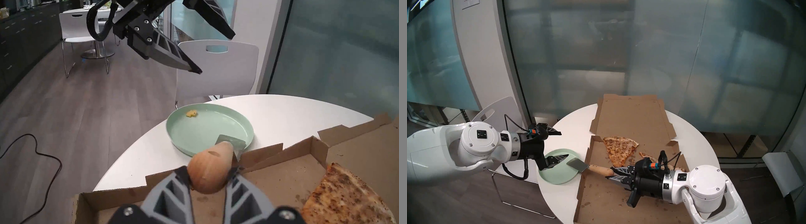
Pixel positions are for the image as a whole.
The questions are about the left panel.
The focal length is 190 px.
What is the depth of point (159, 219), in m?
0.073
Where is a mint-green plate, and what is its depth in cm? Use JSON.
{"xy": [203, 130], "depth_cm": 41.6}
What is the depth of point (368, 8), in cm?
61.5
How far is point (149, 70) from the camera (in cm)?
272.2
